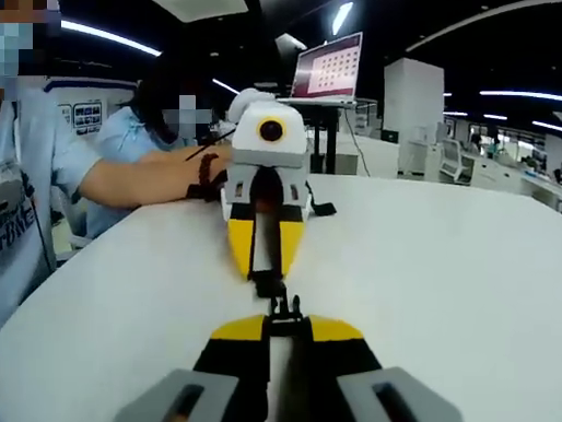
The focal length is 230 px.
the raised laptop near [324, 67] camera distance ... 0.662 m
point-to-point distance the raised laptop near [324, 67]–the surface at [97, 197] ... 0.743 m
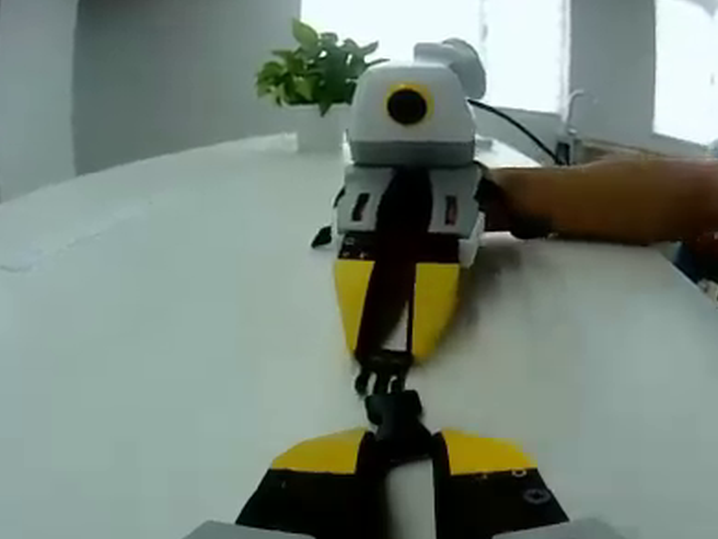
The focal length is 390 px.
the surface at [566, 381] camera distance ... 0.156 m
point-to-point distance the white table near [61, 343]–the surface at [179, 114] ... 2.778 m
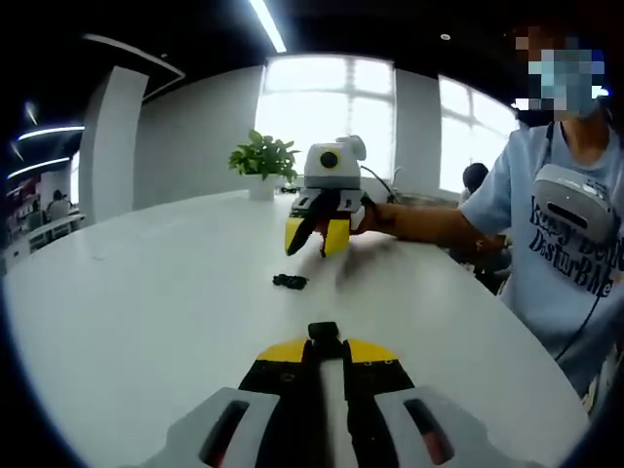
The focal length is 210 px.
the potted plant near [261, 161] camera distance ... 0.895 m
point-to-point distance the potted plant near [261, 161]–the surface at [396, 164] ... 1.656 m
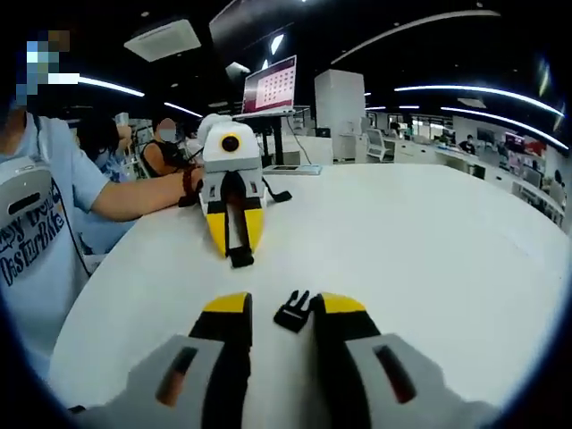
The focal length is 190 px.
the white table near [429, 242] camera distance ... 0.170 m
point-to-point distance the white table near [429, 242]–the stand near [278, 138] ... 0.762 m
